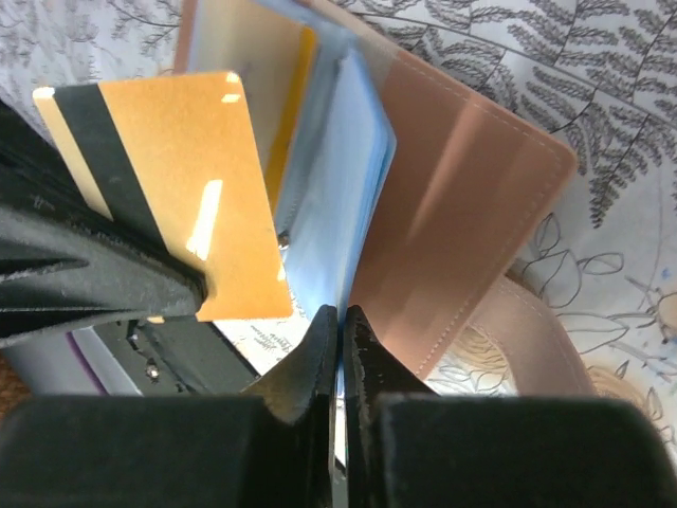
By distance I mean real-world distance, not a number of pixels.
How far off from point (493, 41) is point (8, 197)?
0.443 ft

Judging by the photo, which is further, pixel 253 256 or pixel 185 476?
pixel 253 256

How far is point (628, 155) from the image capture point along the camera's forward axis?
109 millimetres

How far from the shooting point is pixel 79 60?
25.9 centimetres

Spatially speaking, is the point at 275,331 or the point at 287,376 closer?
the point at 287,376

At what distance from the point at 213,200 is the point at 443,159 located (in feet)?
0.219

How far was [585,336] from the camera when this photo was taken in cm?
12.8

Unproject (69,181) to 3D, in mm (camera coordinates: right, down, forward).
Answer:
(-80, -22, 137)

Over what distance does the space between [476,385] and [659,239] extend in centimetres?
7.3

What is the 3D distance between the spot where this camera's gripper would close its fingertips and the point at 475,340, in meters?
0.045

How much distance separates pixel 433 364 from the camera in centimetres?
14.6

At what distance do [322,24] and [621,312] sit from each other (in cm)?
12.1

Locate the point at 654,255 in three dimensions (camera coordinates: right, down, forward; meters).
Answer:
(0.079, 0.000, 0.112)

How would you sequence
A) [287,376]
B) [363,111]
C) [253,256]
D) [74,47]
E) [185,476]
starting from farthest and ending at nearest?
[74,47] > [253,256] > [363,111] > [287,376] > [185,476]

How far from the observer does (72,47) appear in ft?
0.851

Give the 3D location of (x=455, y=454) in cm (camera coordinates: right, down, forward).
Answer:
(0.8, 1.4, 3.0)

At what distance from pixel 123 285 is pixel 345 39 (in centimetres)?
10.2

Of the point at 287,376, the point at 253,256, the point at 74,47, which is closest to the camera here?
the point at 287,376

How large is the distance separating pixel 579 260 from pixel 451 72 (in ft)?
0.209

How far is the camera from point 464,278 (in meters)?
0.133

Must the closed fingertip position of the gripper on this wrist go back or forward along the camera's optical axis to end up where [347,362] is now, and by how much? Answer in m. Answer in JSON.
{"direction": "back", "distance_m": 0.055}

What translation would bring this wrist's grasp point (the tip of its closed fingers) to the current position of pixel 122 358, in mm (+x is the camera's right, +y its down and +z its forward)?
(-159, 56, 185)

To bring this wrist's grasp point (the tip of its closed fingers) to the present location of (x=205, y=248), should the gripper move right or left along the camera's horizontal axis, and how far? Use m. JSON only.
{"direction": "left", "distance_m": 0.043}

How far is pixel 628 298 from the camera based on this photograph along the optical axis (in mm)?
118

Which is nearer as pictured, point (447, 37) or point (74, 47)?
point (447, 37)

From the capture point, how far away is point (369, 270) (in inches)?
5.77

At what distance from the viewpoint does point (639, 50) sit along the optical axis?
10.2cm
